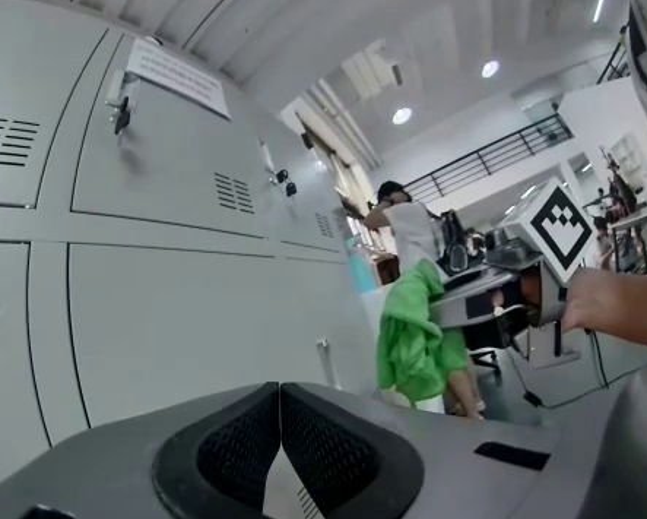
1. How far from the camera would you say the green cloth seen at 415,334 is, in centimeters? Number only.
18.3
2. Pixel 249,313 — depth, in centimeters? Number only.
24.9
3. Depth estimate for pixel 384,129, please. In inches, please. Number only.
201.2
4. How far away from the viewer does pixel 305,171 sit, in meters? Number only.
0.628
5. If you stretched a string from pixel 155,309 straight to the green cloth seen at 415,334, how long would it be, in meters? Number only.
0.227
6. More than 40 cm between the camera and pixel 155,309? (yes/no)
No.
